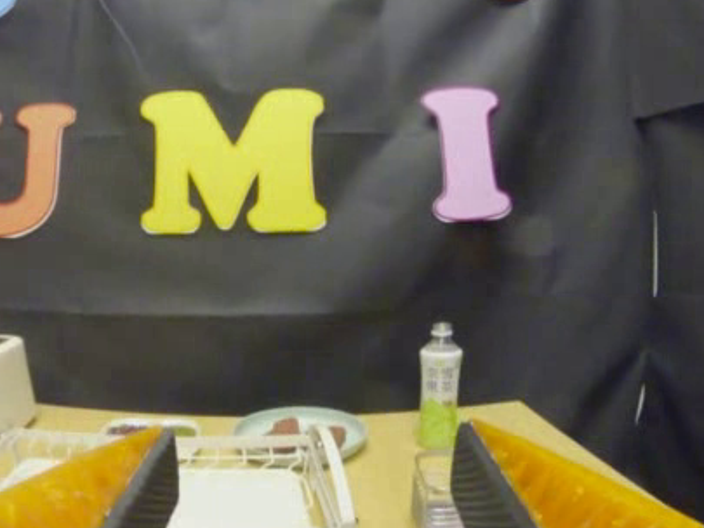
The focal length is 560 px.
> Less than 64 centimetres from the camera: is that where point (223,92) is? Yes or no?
no
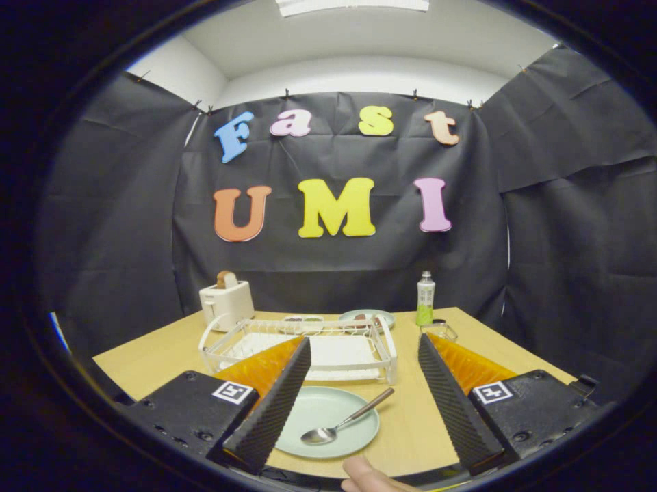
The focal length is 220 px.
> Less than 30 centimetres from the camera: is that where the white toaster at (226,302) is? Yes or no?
no
